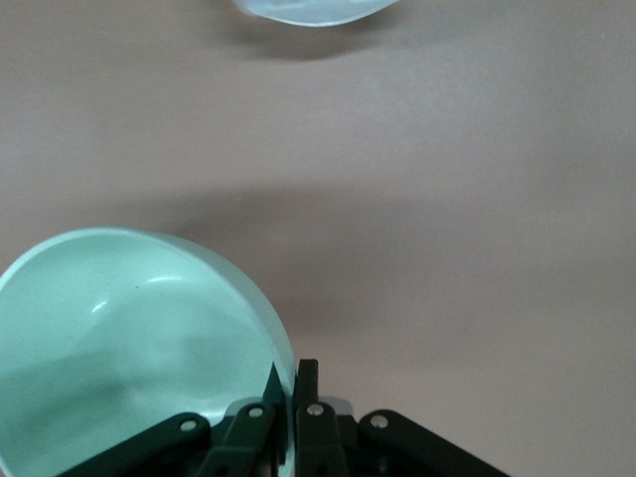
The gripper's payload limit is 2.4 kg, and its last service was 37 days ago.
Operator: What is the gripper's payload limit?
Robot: 2.4 kg
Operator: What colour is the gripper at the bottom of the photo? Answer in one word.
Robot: Black
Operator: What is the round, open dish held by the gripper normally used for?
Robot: It is normally used for holding or serving food.
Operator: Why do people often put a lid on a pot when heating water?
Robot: A lid traps heat so the water boils sooner.
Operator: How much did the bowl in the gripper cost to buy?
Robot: The photo can't tell us how much the bowl cost.
Operator: The green bowl at (130, 339) is how far from the spot at (86, 259), in cm? A rough figure will do. Leave out the unit.
Robot: 5
